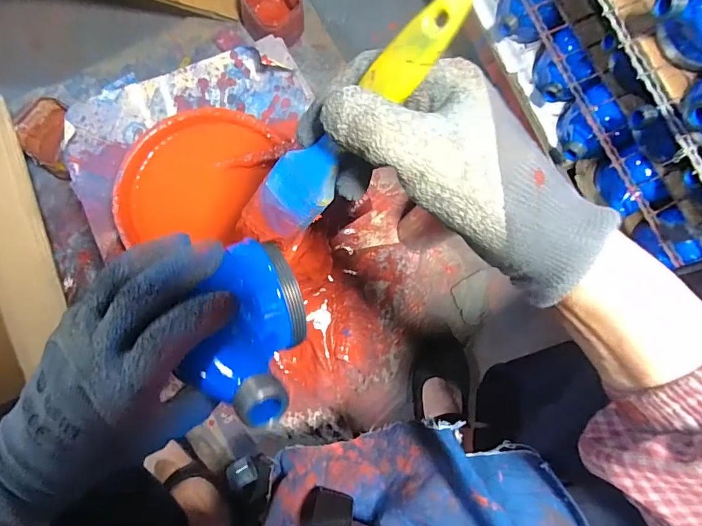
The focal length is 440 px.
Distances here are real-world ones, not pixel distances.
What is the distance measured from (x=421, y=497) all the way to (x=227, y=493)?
355 millimetres

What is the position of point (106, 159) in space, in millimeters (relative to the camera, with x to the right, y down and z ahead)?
(-257, -108, 440)

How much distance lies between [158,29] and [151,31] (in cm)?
1.2

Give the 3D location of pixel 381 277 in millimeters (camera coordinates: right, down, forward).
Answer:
(44, 21, 652)

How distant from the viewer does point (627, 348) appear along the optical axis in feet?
0.661

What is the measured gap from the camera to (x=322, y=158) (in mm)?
221

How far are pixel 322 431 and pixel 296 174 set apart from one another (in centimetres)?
47.7

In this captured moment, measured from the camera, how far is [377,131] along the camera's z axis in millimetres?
179

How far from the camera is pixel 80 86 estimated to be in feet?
2.134

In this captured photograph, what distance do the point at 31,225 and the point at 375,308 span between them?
1.572ft

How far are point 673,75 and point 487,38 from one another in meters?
0.260

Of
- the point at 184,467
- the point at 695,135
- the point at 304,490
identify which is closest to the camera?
the point at 304,490

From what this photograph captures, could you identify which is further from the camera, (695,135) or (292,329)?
(695,135)

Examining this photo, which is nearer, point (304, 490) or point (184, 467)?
point (304, 490)

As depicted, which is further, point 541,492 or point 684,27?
point 684,27

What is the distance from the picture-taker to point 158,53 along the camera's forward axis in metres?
0.690

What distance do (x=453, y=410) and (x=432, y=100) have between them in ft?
1.626

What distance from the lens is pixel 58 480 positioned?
0.717 feet

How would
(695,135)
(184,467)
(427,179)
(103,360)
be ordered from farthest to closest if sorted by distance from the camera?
(184,467), (695,135), (103,360), (427,179)

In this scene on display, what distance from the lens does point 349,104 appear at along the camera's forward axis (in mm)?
187

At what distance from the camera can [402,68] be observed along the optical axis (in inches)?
7.24

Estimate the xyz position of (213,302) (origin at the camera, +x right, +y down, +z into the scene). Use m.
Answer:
(-0.069, 0.020, 0.214)

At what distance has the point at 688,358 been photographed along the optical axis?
19.3cm
